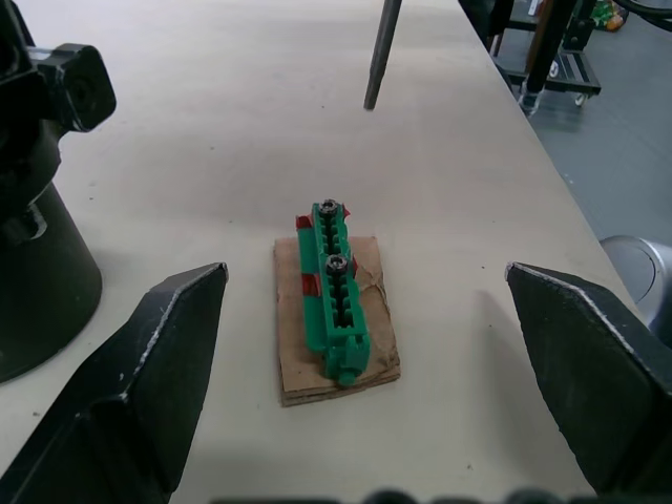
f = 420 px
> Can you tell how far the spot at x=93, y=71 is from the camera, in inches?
About 2.8 in
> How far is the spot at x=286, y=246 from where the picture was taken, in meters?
About 0.123 m
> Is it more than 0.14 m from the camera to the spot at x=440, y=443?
Nope
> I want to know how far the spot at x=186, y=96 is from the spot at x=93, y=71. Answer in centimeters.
About 13.8 cm
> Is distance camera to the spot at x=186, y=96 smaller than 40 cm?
Yep
